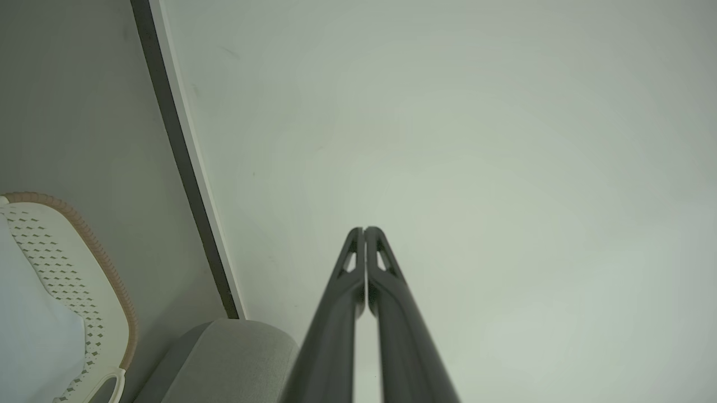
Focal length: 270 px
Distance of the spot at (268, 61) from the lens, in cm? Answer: roughly 57.5 centimeters
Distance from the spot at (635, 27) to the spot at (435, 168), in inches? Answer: roughly 19.0 inches
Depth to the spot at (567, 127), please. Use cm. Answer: roughly 61.1 centimeters
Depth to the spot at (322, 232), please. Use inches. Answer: roughly 30.8 inches
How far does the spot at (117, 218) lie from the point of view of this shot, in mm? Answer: roughly 534 millimeters
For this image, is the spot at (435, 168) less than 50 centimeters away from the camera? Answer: nope
